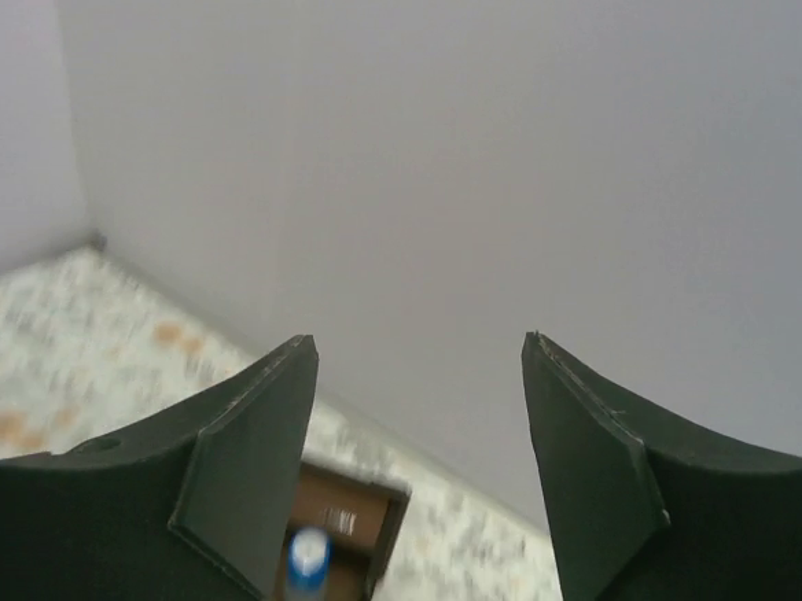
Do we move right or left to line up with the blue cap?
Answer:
left
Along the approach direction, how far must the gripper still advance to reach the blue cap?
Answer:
around 0.4 in
